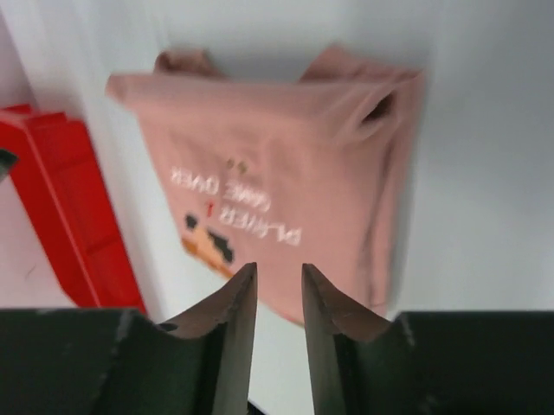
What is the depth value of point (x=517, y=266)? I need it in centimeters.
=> about 19.4 cm
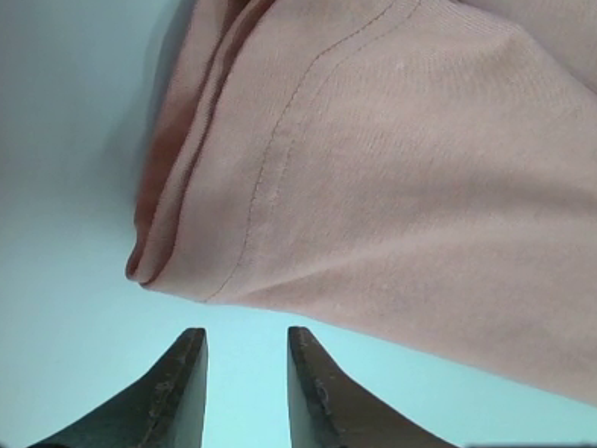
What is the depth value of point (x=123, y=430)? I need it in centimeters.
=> about 8.0 cm
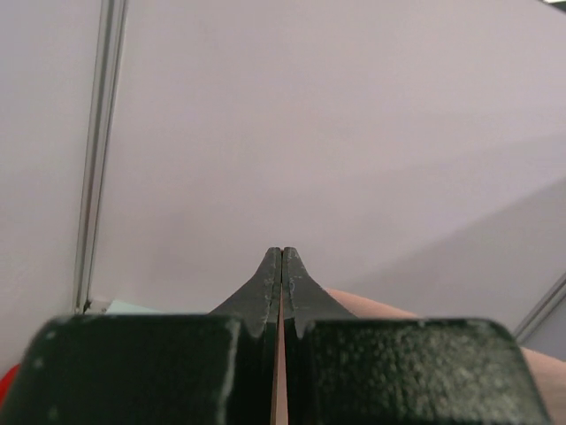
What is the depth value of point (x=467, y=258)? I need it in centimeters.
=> about 87.0 cm
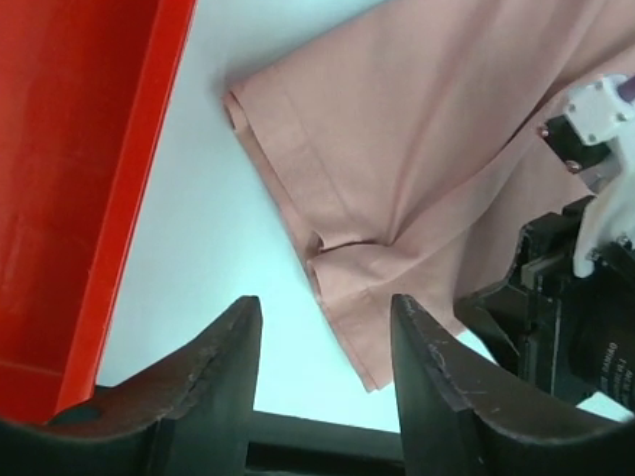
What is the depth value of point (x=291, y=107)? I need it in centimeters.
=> about 30.9 cm
